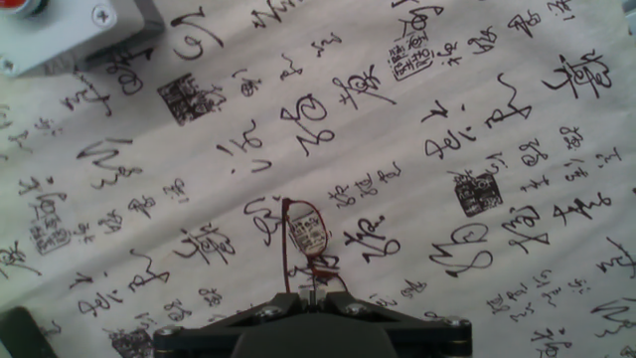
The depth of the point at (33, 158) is 34 centimeters.
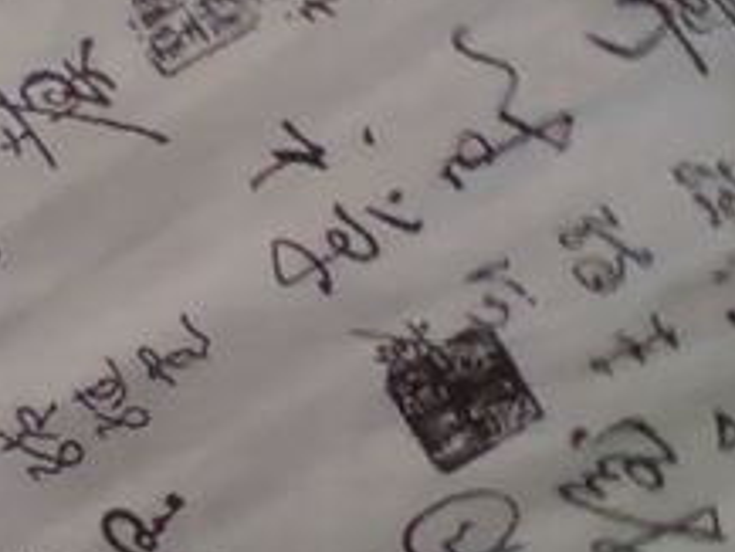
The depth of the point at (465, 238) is 38 centimeters.
